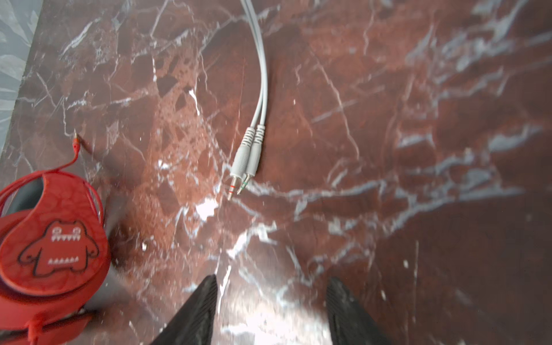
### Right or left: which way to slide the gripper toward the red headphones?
Going by the photo, left.

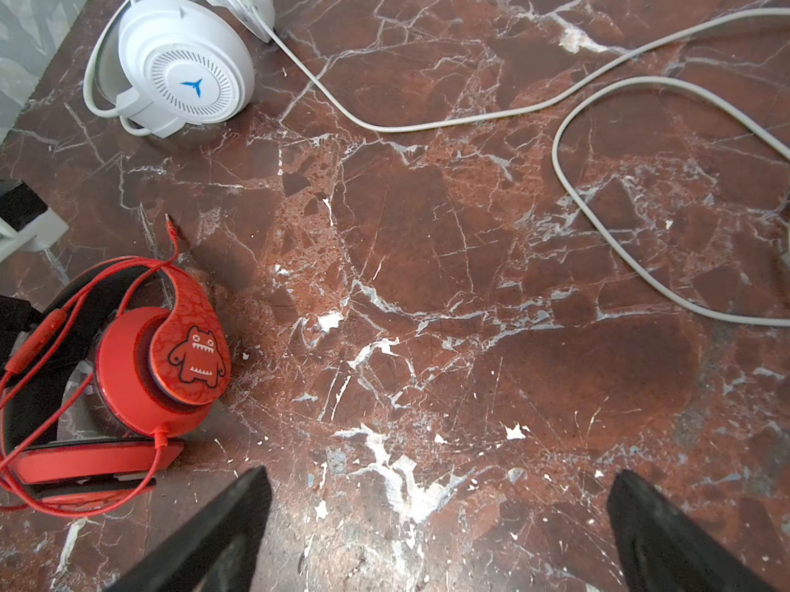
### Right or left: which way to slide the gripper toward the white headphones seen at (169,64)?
Going by the photo, left.

